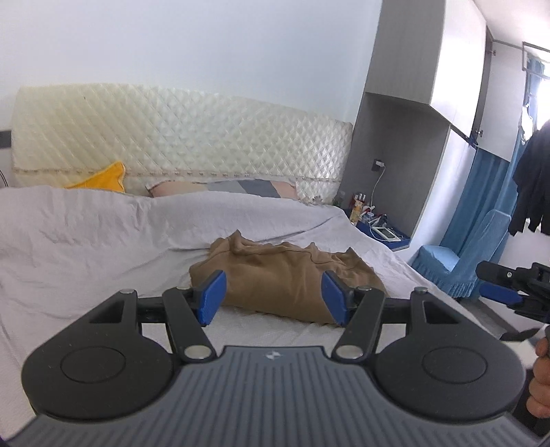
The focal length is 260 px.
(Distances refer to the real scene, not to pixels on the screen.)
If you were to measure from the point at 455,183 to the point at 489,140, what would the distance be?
624mm

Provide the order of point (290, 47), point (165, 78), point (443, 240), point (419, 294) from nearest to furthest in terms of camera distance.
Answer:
point (419, 294) < point (165, 78) < point (290, 47) < point (443, 240)

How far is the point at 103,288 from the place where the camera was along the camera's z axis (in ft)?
1.955

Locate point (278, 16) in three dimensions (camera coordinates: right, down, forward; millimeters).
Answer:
(13, -1027, 1001)

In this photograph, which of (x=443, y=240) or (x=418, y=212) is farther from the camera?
(x=443, y=240)

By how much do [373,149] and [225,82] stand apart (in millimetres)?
1046

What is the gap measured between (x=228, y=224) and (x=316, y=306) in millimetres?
445

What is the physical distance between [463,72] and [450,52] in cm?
25.1

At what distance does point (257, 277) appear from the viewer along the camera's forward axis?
0.679 meters

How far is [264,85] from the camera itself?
1.157 metres

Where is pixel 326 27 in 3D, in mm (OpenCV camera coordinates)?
(279, -1090, 1136)

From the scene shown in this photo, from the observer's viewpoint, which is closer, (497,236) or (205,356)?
(205,356)

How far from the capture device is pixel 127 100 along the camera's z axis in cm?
82.9

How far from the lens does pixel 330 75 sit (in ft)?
4.279

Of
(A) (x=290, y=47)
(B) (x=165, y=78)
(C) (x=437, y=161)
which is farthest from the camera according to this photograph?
(C) (x=437, y=161)

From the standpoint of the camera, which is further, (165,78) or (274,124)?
(274,124)

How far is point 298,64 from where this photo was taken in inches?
46.54

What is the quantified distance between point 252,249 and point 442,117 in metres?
1.380

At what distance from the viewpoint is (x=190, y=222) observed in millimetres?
850

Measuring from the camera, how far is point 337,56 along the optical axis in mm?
1265

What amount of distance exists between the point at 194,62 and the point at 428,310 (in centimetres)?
121.0

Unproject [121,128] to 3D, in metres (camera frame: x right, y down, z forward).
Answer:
(-0.627, -0.379, 0.867)

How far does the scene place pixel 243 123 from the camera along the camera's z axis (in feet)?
3.664
